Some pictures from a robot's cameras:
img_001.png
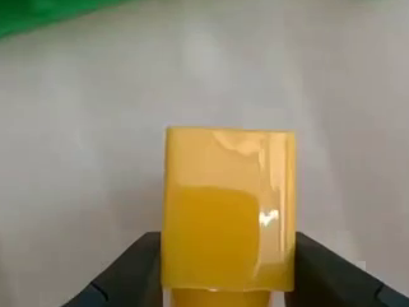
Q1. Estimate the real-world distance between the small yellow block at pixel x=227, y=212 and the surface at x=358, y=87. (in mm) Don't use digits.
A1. one hundred twenty-five millimetres

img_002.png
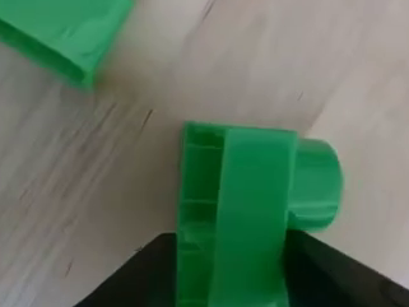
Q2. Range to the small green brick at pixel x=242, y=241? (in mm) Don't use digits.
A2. ninety-two millimetres

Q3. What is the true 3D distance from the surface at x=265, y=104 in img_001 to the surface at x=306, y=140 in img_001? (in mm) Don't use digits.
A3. twenty-four millimetres

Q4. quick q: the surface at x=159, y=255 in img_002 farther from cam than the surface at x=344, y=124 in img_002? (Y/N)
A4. N

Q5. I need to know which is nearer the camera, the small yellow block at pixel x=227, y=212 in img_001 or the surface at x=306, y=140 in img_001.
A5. the small yellow block at pixel x=227, y=212 in img_001

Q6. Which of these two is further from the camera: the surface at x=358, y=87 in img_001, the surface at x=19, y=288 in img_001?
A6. the surface at x=358, y=87 in img_001

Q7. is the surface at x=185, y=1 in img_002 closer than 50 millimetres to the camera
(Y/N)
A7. N

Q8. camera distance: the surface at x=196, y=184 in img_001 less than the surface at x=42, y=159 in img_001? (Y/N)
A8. Y

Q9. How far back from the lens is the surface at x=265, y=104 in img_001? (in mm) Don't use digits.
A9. one hundred eighty millimetres

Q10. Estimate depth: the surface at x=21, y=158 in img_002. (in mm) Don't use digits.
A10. one hundred eleven millimetres

